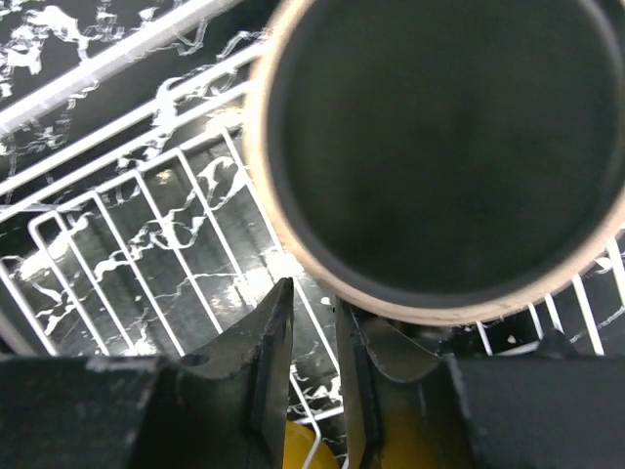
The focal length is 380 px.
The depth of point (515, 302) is 10.1 centimeters.
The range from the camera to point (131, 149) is 24.4 centimeters.
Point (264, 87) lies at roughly 9.7 centimeters from the camera.
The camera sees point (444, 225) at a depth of 10.0 centimeters.
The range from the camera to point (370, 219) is 10.2 centimeters.
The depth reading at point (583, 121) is 9.1 centimeters.
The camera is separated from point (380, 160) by 9.8 centimeters.
